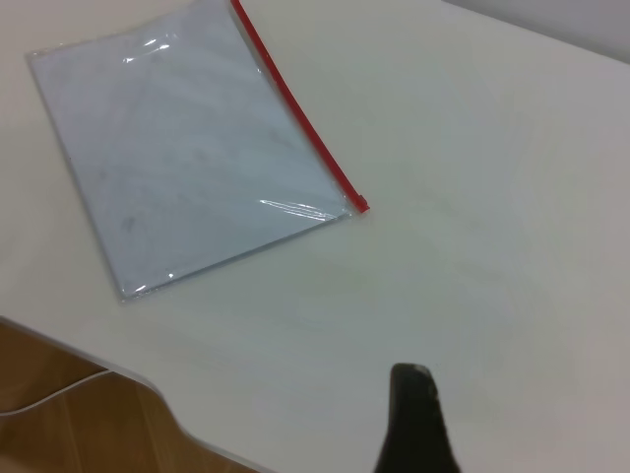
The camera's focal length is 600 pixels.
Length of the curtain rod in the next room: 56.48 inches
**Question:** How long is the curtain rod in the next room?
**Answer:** 56.48 inches

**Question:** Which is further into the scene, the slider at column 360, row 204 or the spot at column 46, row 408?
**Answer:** The spot at column 46, row 408

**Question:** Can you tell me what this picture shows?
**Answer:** A clear plastic bag with a coloured zip edge lies on a white table above a wooden-looking floor, with a dark gripper part poking in at the bottom.

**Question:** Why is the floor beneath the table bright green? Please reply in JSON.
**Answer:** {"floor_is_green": false, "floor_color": "brown"}

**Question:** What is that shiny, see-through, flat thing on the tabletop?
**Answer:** It's a clear plastic zip bag.

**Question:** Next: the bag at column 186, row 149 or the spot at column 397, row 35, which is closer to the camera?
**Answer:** The bag at column 186, row 149

